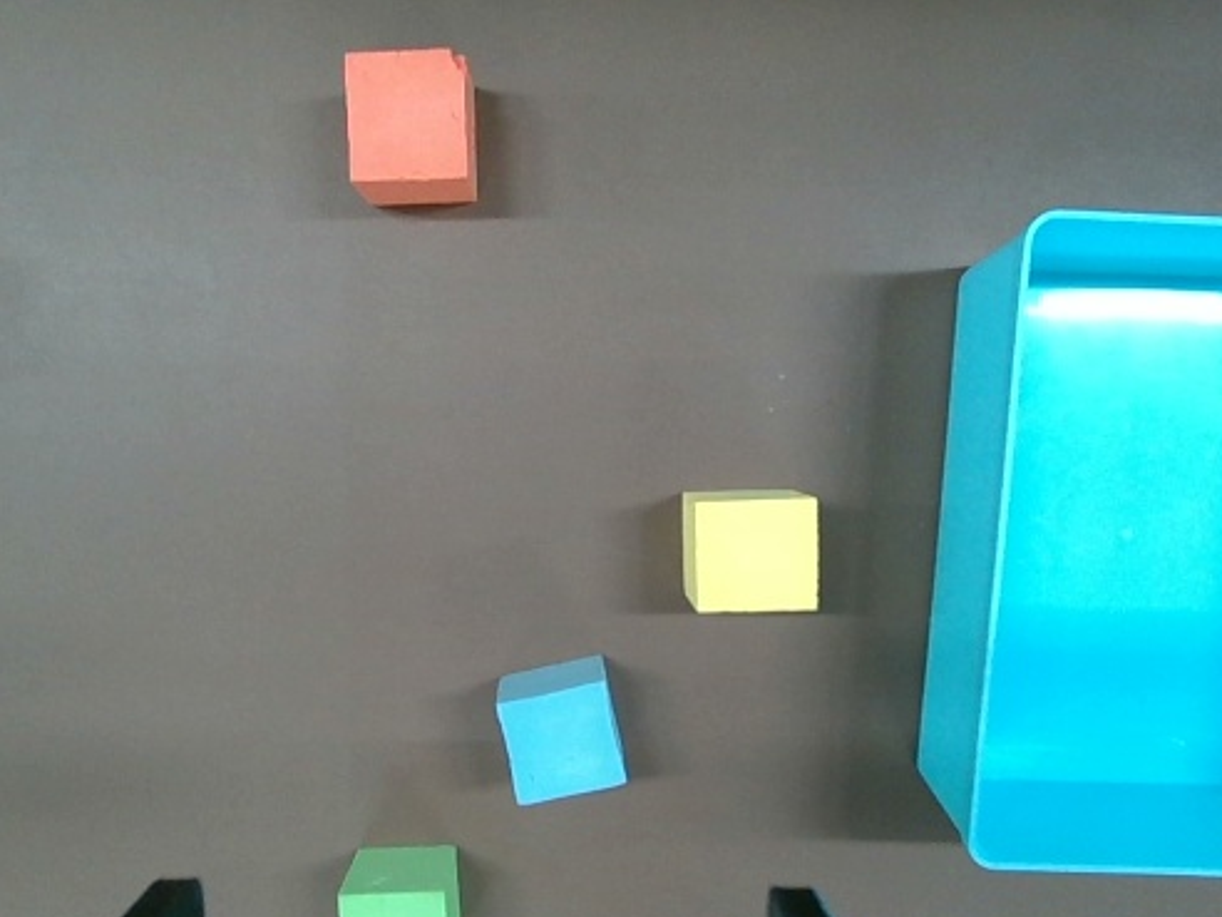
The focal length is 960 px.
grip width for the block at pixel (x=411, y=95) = 61 mm
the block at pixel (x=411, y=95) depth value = 469 mm
